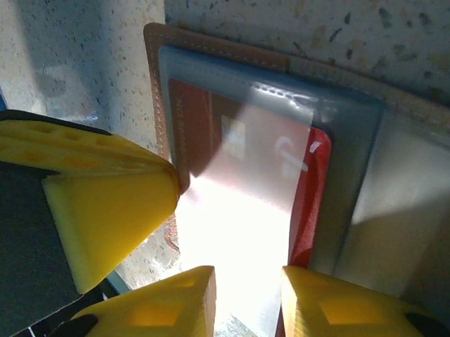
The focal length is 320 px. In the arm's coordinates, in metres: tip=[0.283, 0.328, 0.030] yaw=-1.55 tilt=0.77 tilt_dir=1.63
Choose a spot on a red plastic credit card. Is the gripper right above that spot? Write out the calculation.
Red plastic credit card: at (312, 176)
Going straight down, the gripper lands at: (269, 264)
Gap right in the picture ≈ 0.013 m
Gap up in the picture ≈ 0.037 m
Picture right, in the arm's axes = (cos(yaw), sin(yaw)) = (cos(-1.55), sin(-1.55)) = (0.021, -1.000)
Picture up, in the arm's axes = (-sin(yaw), cos(yaw)) = (1.000, 0.021)
Move = gap right × picture right + gap up × picture up = 0.013 × (0.021, -1.000) + 0.037 × (1.000, 0.021) = (0.037, -0.012) m
Goal = tip + move = (0.283, 0.328) + (0.037, -0.012) = (0.320, 0.316) m
Length of the move = √(0.037² + (-0.012)²) = 0.039 m
Lined up (within 0.02 m)? 0.039 ≥ 0.02, so no
